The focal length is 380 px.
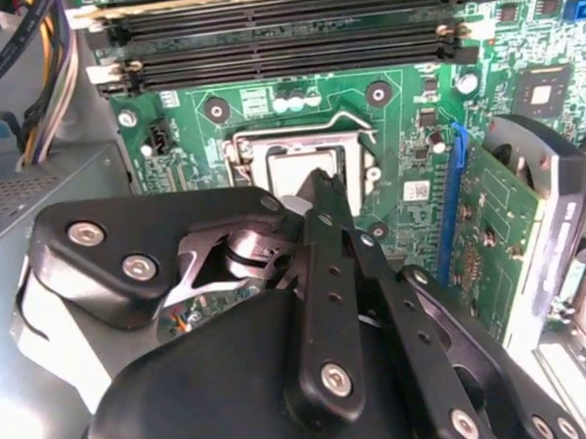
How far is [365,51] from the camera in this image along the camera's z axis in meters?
0.157

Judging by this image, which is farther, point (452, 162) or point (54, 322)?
point (452, 162)

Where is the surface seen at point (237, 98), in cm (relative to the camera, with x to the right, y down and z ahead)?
(-2.6, -5.6, 17.6)

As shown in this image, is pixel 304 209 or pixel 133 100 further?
pixel 133 100

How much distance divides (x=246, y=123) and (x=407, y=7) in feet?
0.278

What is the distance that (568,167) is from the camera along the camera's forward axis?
0.116 meters

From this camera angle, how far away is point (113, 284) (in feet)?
0.217

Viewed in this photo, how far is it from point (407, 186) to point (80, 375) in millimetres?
167

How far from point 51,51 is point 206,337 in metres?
0.158

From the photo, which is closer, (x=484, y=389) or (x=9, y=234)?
(x=484, y=389)

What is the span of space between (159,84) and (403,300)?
13.9 cm

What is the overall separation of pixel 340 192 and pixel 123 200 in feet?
0.280

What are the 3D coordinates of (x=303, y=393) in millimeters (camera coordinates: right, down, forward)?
(2, 27, 59)

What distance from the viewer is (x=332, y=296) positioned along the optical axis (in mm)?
84

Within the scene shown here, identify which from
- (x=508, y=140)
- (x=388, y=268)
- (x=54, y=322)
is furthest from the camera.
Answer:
(x=508, y=140)

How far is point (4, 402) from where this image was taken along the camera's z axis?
0.120 m

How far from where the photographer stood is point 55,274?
0.221 ft

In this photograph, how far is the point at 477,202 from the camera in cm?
16.2

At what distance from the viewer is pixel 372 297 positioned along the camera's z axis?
9.9cm

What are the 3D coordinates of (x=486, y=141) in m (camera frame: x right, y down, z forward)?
(0.081, -0.033, 0.157)

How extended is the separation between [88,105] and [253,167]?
0.293ft

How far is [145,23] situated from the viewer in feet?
0.496

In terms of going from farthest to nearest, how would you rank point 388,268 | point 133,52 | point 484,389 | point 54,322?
point 133,52
point 388,268
point 484,389
point 54,322
